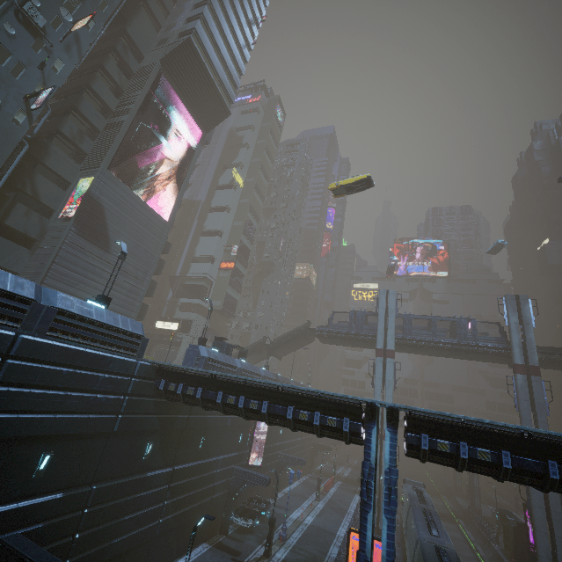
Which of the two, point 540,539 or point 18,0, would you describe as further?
point 540,539

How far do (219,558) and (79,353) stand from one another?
19.2m

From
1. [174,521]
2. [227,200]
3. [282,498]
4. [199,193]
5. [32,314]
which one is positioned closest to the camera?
[32,314]

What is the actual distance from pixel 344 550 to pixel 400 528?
12.8m

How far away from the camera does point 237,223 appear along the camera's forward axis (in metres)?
60.0

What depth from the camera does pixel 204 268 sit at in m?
53.8

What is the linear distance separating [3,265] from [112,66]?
22.3 meters

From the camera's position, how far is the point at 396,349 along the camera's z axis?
38695 mm

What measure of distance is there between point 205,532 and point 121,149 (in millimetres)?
53312

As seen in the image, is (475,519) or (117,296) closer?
(117,296)

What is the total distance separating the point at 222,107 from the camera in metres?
37.0

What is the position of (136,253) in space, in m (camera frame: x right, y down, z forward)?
(-14.64, -2.76, 28.53)

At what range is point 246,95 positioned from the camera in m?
74.1

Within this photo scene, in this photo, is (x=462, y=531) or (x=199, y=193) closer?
(x=462, y=531)

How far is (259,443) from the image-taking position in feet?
102

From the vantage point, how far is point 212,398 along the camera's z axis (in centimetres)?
1525

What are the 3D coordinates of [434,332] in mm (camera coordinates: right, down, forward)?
(19172, 6363, 35103)

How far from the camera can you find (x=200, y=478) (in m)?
21.2

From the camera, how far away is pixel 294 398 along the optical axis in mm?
13610

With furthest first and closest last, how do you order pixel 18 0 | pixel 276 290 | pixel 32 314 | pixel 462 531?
pixel 276 290, pixel 462 531, pixel 18 0, pixel 32 314

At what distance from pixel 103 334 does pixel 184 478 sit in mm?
12328

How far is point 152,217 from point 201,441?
22.4m

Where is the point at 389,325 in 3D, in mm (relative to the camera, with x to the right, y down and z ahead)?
(13882, 5766, 36156)
